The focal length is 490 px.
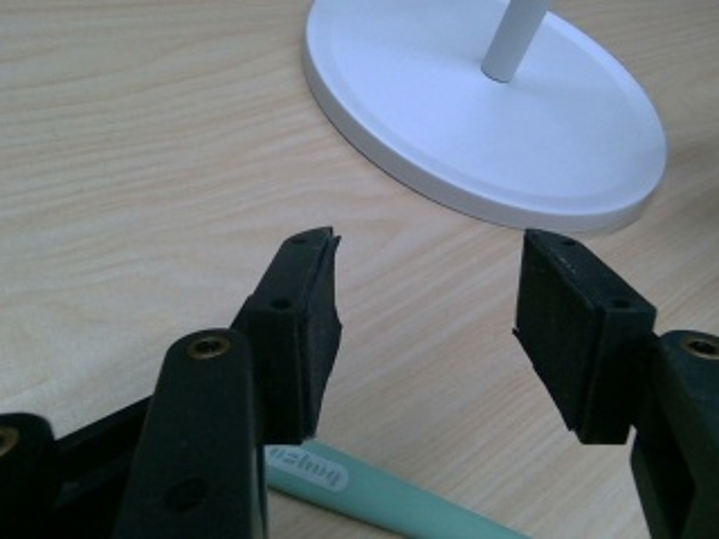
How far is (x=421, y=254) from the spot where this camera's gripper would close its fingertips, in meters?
0.08

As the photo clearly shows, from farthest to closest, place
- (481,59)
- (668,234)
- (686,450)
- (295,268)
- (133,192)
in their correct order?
(481,59) → (668,234) → (133,192) → (295,268) → (686,450)

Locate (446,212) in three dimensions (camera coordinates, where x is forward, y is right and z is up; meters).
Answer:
(0.210, 0.038, 0.025)

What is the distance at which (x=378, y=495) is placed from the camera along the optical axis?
13.3 centimetres

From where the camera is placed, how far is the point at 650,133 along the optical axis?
266 mm

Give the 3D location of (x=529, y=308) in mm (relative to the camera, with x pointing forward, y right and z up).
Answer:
(105, 38, -9)

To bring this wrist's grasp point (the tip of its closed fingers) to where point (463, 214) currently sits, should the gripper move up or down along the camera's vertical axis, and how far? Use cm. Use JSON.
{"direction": "up", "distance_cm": 2.6}

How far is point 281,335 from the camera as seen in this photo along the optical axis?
0.08 metres

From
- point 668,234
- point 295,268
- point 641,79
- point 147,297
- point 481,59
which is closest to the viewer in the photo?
point 295,268

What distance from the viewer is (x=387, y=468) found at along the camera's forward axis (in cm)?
14.4

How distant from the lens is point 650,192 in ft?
0.77

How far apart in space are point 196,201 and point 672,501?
17.0 cm

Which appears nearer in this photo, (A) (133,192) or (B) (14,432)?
(B) (14,432)

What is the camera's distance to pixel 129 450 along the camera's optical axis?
71 mm

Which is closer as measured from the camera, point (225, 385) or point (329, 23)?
point (225, 385)

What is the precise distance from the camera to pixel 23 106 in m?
0.19

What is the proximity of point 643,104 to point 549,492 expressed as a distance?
0.24 metres

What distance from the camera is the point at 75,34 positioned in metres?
0.22

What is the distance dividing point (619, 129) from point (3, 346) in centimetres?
29.0

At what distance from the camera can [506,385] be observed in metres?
0.17

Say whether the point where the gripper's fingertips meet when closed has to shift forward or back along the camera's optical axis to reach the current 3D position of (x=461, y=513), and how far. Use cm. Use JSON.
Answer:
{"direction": "forward", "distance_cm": 2.5}

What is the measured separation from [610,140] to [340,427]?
21.3 centimetres

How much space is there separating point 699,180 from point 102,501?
323 mm

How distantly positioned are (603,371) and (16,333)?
0.15 metres

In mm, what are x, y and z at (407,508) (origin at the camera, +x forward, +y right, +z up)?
(133, 13, -66)

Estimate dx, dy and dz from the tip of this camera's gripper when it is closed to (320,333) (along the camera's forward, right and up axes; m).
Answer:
(-0.022, -0.026, -0.009)

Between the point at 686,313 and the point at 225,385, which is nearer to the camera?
the point at 225,385
